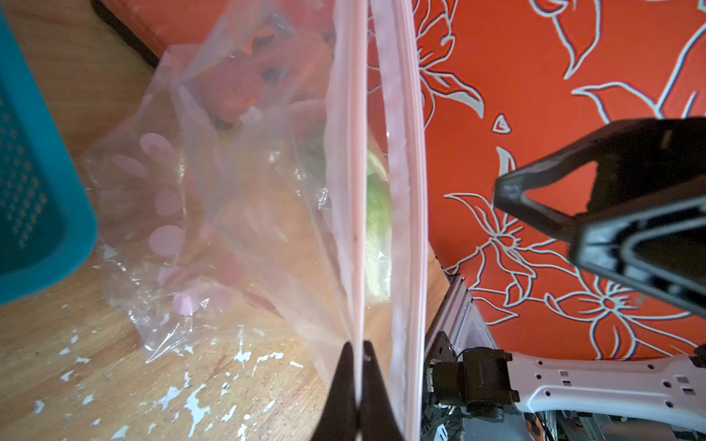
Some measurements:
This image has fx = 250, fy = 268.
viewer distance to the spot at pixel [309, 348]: 311 millimeters
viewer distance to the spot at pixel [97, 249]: 220 millimeters
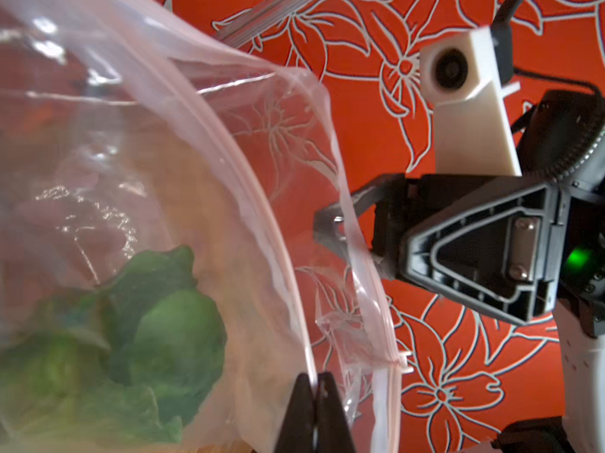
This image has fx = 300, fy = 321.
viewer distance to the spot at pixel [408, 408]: 669 millimeters
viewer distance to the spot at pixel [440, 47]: 164 millimeters
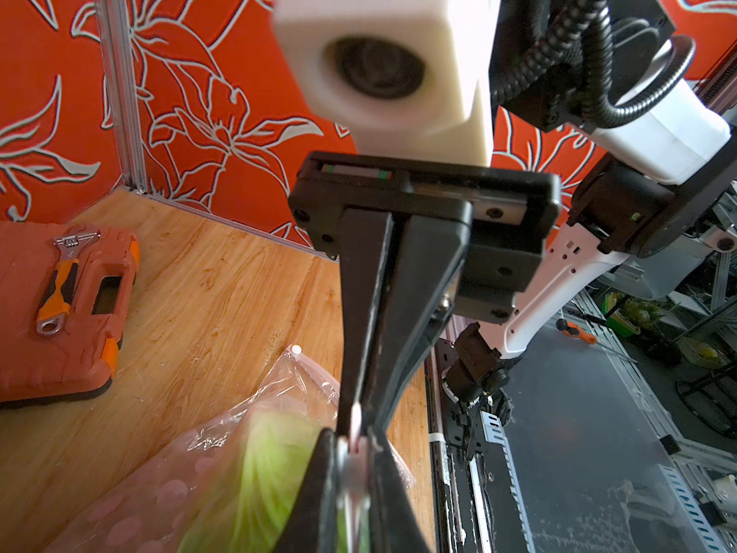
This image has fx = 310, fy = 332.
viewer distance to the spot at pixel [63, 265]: 402 millimeters
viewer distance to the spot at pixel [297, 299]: 603 millimeters
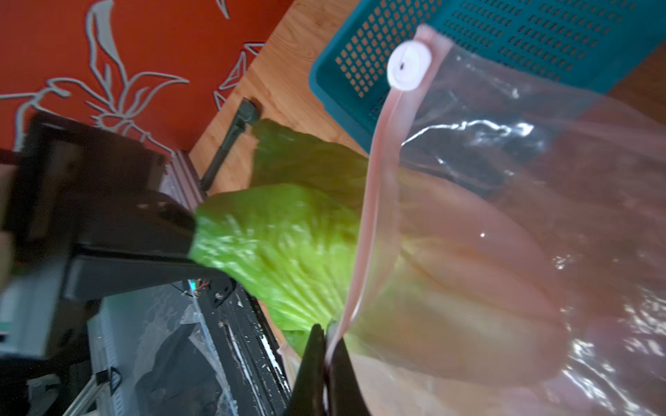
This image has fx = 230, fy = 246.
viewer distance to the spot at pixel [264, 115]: 506 millimeters
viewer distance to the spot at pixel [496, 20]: 317 millimeters
